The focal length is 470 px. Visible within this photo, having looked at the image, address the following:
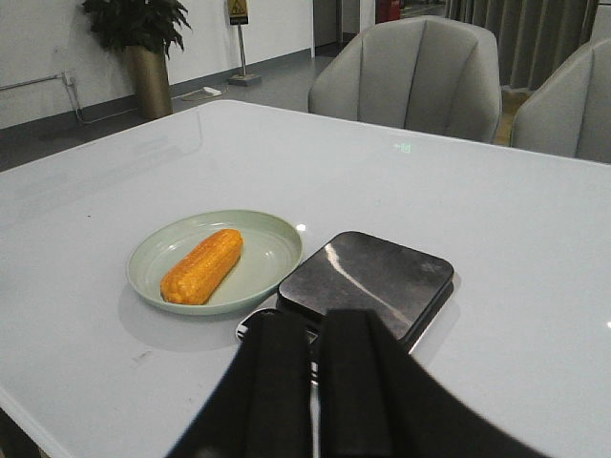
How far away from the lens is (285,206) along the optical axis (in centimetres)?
68.7

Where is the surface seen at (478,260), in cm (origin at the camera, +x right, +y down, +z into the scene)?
(20.5, 4.9, 55.0)

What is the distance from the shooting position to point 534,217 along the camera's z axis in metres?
0.63

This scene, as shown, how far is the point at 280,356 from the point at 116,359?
1.294 feet

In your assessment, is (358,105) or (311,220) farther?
(358,105)

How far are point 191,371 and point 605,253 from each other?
48.0 cm

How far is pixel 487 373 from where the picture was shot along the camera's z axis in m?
0.41

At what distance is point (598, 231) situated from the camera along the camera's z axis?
0.59 m

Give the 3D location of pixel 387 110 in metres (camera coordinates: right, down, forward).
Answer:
(0.226, -0.289, 1.262)

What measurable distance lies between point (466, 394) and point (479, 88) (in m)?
0.84

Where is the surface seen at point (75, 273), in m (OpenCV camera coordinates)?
(-0.269, 0.066, 0.562)

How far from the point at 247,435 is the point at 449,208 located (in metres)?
0.62

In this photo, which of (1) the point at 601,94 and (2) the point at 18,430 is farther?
(1) the point at 601,94

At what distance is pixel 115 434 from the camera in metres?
0.37

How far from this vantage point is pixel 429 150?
85.5 centimetres

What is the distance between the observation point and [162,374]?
420 mm

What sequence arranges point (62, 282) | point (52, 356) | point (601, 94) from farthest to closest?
point (601, 94), point (62, 282), point (52, 356)

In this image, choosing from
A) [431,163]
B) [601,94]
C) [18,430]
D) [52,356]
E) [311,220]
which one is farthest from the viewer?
[601,94]

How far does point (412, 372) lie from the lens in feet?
0.28

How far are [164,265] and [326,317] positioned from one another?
0.47 meters

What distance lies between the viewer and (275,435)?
0.08 meters

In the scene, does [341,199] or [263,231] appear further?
[341,199]

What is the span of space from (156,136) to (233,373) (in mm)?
963
